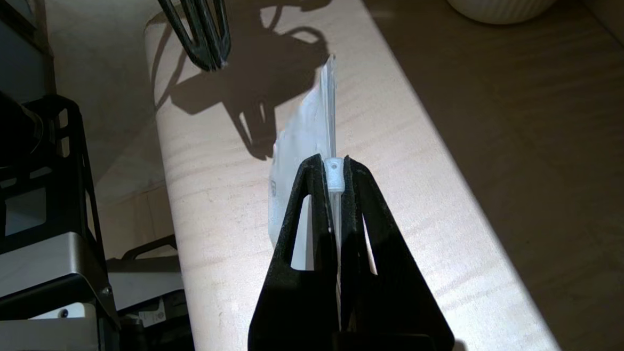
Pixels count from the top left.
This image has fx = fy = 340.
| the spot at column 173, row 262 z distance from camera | 76.8 cm. |
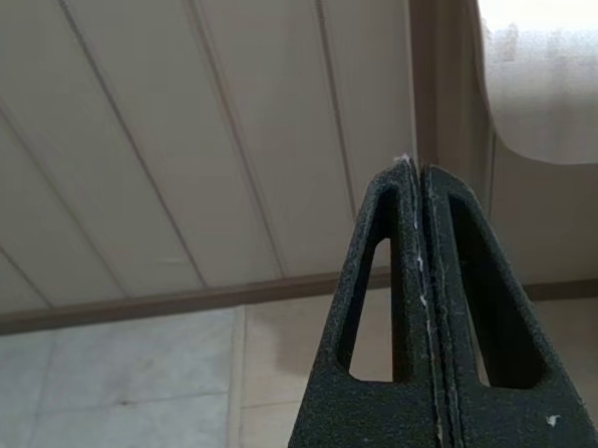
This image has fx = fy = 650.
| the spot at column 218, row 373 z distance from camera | 100.8 cm. |
